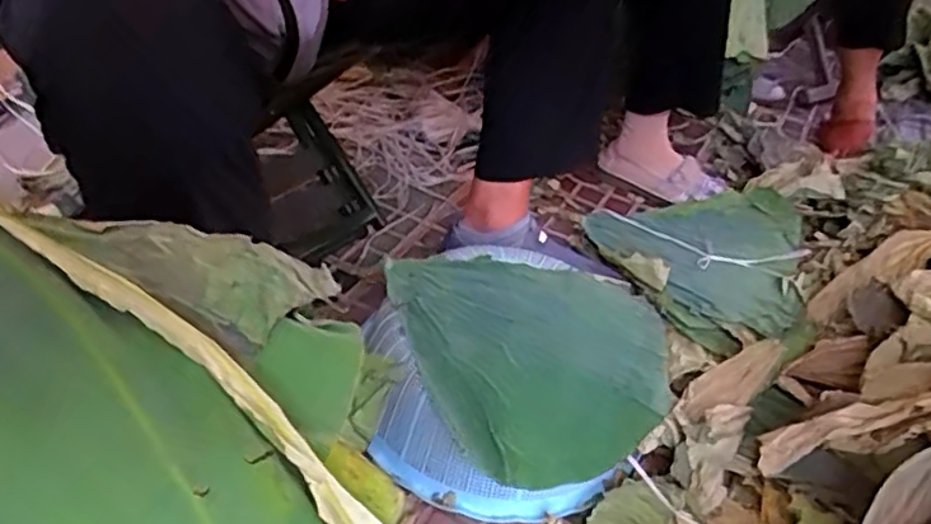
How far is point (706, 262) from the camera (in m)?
1.056
